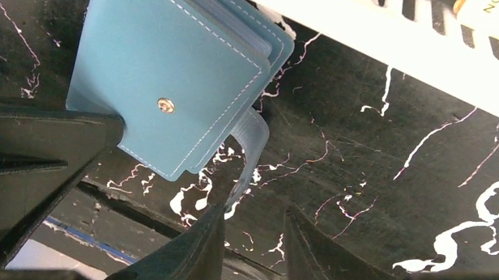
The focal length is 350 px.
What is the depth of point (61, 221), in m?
0.315
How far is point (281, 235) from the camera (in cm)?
23.4
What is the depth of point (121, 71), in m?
0.151
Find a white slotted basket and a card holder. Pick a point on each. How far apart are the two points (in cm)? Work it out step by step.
White slotted basket: at (498, 78), depth ~ 9.2 cm
Card holder: at (184, 53), depth ~ 13.5 cm
Difference in the image plane ~ 9.5 cm
Depth difference = 13.5 - 9.2 = 4.3 cm
Distance = sqrt(difference in the image plane**2 + depth difference**2) = sqrt(9.5**2 + 4.3**2) = 10.4 cm
